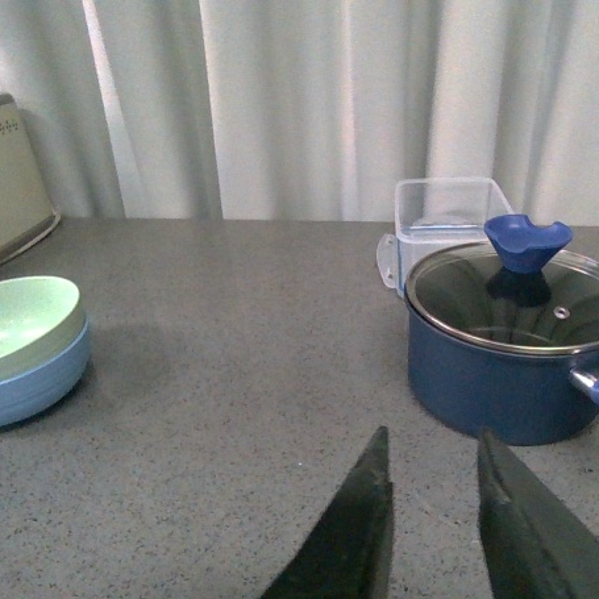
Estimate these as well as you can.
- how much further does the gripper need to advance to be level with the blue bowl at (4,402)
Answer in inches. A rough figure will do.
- 8 in ahead.
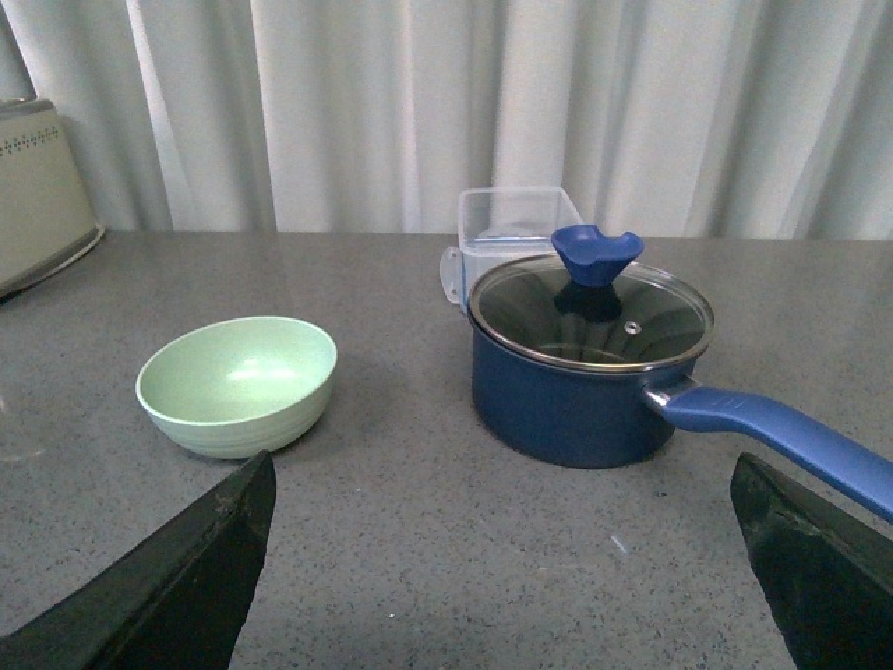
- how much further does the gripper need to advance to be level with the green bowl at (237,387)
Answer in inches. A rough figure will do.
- 11 in ahead.
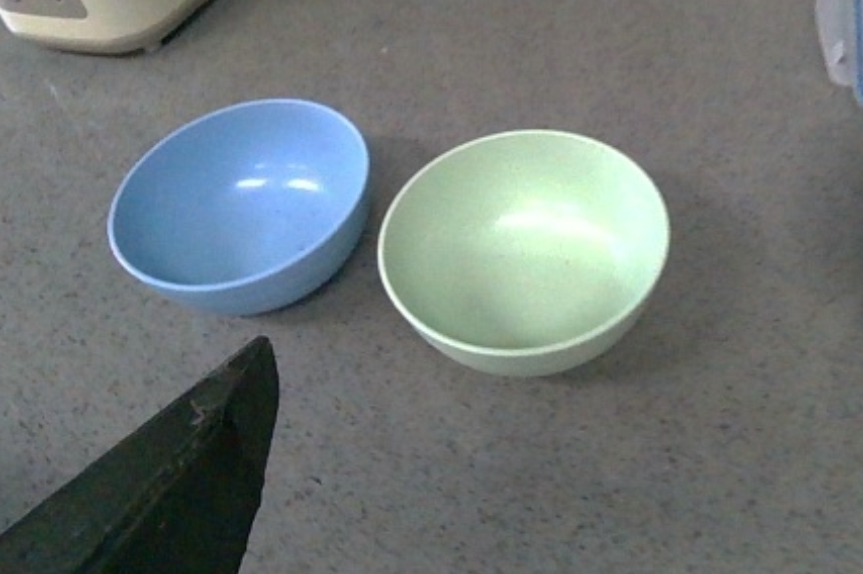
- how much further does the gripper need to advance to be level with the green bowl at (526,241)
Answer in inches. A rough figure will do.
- 11 in ahead.
